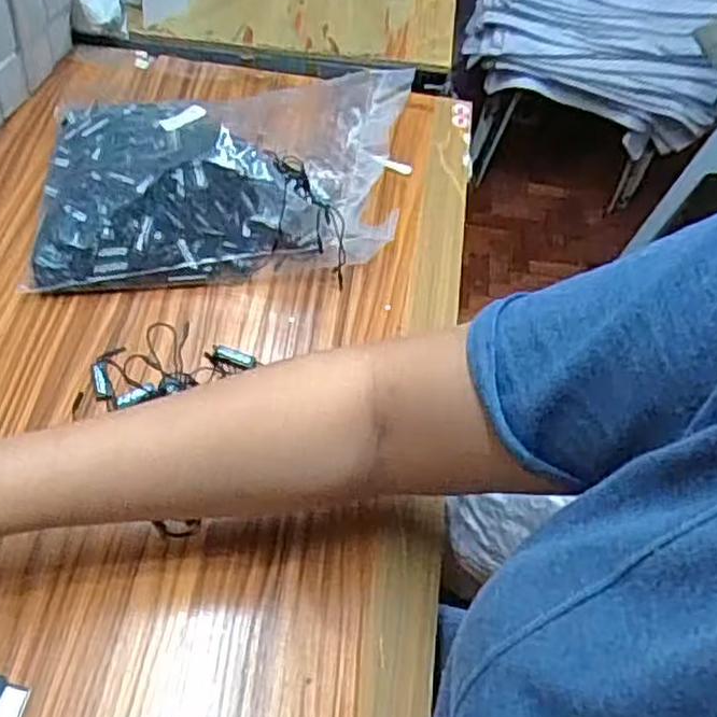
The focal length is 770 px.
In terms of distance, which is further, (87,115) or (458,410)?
(87,115)

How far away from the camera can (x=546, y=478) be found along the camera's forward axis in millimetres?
306

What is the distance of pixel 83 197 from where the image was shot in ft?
1.69

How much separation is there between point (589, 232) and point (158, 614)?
1.84m

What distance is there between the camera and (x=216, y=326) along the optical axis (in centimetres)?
52.4

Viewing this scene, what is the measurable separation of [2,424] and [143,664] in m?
0.18

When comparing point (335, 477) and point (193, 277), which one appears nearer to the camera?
point (335, 477)

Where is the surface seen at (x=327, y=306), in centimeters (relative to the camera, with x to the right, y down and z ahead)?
(-2.3, -3.6, 54.7)

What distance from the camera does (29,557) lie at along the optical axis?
398 millimetres

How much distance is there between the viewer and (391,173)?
0.64m

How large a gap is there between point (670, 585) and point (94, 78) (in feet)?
2.07

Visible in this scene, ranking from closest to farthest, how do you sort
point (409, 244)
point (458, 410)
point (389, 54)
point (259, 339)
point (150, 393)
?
1. point (458, 410)
2. point (150, 393)
3. point (259, 339)
4. point (409, 244)
5. point (389, 54)

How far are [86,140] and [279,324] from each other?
0.19 metres

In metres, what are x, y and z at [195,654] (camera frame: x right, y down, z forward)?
(-0.085, 0.153, 0.384)

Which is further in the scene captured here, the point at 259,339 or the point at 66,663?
the point at 259,339

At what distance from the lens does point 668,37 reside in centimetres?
163.1

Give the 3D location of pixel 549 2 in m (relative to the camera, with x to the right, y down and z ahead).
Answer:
(0.375, -0.709, 1.629)

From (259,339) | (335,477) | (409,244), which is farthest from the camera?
(409,244)

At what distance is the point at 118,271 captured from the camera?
51.4 cm

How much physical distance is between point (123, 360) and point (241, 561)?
160mm

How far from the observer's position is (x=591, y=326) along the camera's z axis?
27.4 cm

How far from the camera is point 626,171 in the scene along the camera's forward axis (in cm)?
199.6

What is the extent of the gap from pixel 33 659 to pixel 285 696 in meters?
0.13
